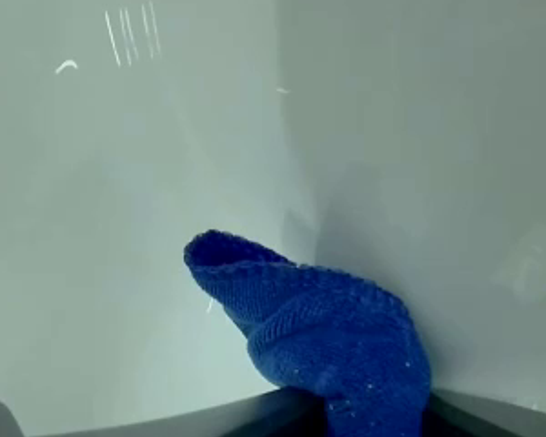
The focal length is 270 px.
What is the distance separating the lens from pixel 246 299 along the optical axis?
0.354 feet

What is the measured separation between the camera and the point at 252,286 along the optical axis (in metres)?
0.11

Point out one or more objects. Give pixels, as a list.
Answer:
- blue cloth (333, 330)

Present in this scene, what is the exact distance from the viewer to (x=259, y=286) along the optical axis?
106mm

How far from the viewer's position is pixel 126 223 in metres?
0.27
